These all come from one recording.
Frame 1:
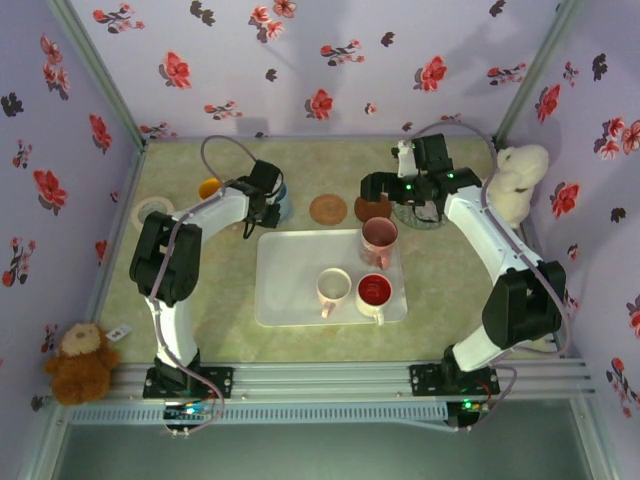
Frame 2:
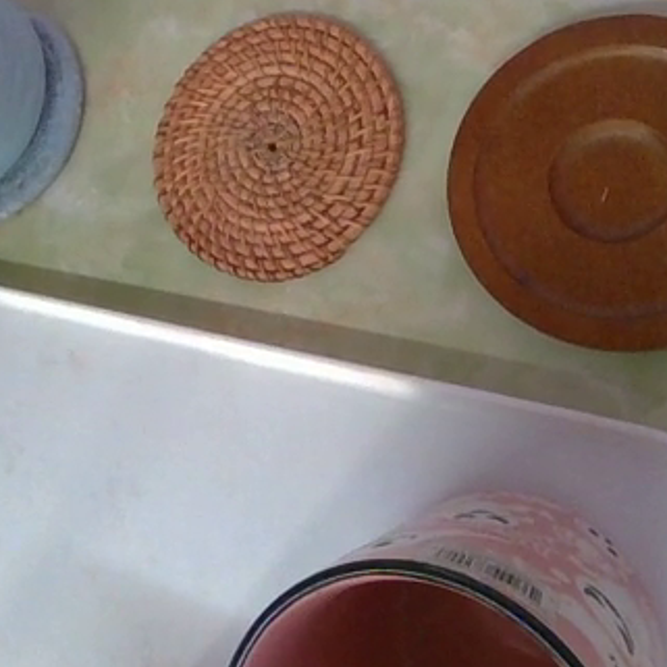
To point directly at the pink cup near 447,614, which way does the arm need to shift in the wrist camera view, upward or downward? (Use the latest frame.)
down
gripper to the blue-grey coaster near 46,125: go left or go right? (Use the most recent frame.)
left
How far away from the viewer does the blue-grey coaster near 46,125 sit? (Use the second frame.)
37.0 cm
